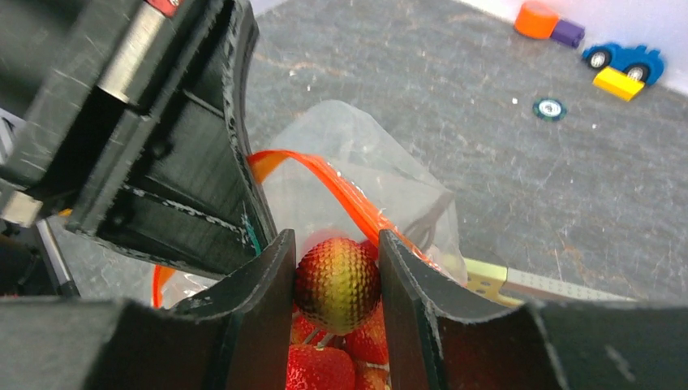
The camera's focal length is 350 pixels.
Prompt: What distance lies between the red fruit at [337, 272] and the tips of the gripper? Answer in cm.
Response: 2.5 centimetres in a straight line.

